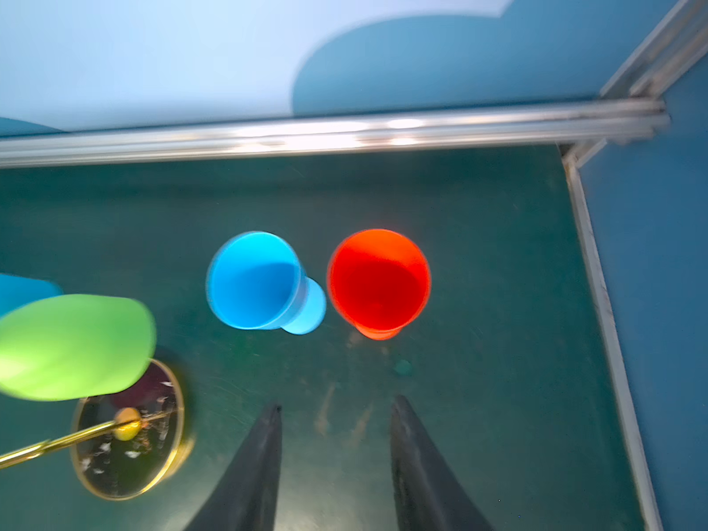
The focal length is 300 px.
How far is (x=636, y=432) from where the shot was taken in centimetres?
37.5

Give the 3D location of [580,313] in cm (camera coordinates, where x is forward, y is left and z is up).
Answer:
(39.5, -27.5, -5.3)

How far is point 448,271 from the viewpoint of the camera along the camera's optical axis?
41.8 cm

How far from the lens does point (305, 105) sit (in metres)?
0.409

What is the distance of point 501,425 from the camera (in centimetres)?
37.3

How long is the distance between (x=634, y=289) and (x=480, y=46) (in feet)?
1.095

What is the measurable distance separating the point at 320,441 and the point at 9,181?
0.730 meters

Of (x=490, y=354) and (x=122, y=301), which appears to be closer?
(x=122, y=301)

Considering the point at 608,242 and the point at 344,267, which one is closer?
the point at 344,267

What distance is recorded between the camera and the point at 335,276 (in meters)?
0.263

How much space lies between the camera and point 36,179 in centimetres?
50.8

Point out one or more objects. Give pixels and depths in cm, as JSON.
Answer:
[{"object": "dark green table", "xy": [500, 414], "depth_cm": 37.5}]

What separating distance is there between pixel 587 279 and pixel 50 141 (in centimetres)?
80.1

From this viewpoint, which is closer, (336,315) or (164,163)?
(336,315)

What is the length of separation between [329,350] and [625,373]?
0.357 m

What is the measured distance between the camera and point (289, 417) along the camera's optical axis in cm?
38.9

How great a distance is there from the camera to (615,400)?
372 millimetres

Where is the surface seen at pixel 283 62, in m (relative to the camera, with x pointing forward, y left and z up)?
(0.343, 0.087, 0.232)
